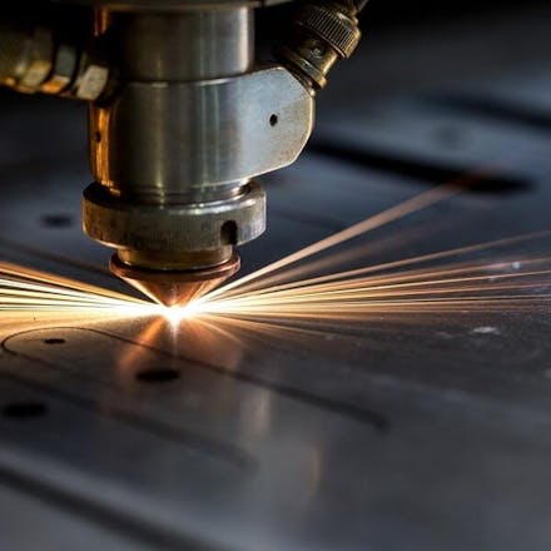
Camera distance of the laser nozzle?
Answer: Approximately 453 mm.
how far away is pixel [239, 113] from the camera in this shot
Answer: Maybe 440 mm.
Depth reading at the dark hole near [158, 375]?
Answer: Roughly 445 mm.
Is pixel [182, 382] more than 1000 mm from where the picture was taken? (Y/N)
Answer: N.
Ranking pixel [482, 212] and pixel [491, 372] by distance from the camera, which comes out farther?
Answer: Pixel [482, 212] is the farther one.
What's the 3D distance the laser nozzle near [175, 281] to the dark hole near [158, 375]?
Answer: 21 mm or so.
